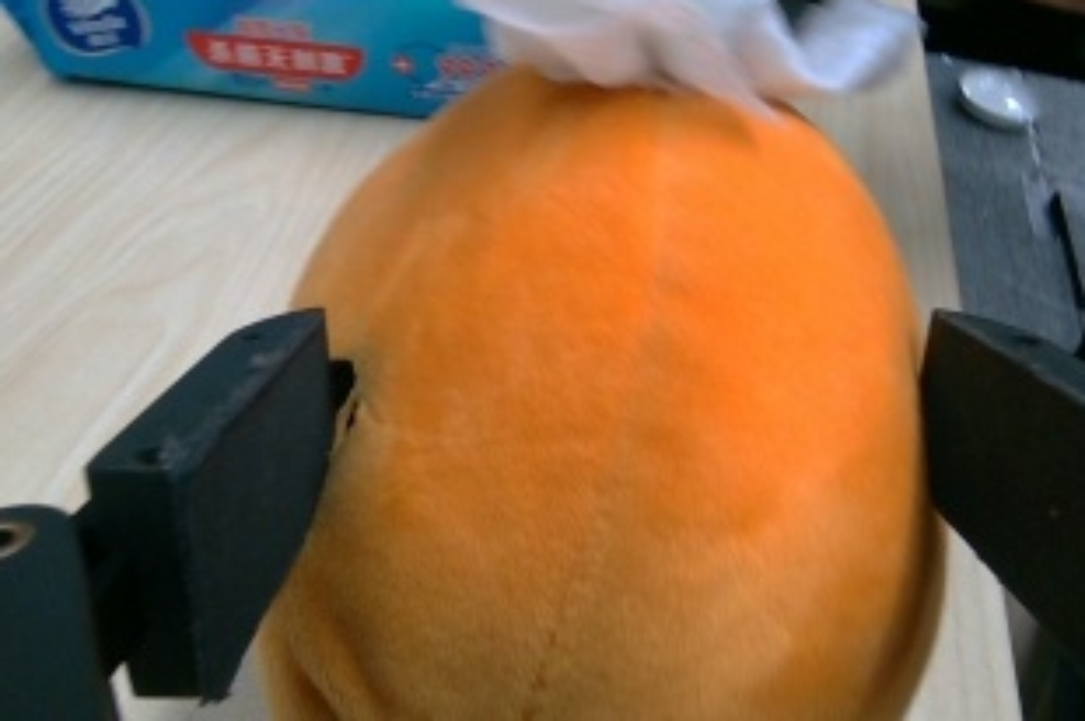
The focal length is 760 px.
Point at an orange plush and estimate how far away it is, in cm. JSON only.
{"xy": [624, 533], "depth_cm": 7.6}
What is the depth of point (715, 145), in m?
0.103
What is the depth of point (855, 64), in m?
0.116
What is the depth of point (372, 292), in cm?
9.6
